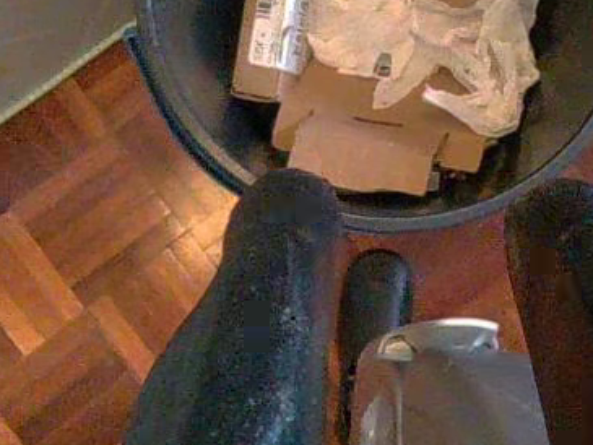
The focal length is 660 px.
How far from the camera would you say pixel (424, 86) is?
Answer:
43.0 centimetres
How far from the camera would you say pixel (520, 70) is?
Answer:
41.0 centimetres
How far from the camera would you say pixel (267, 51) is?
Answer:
42.9 centimetres
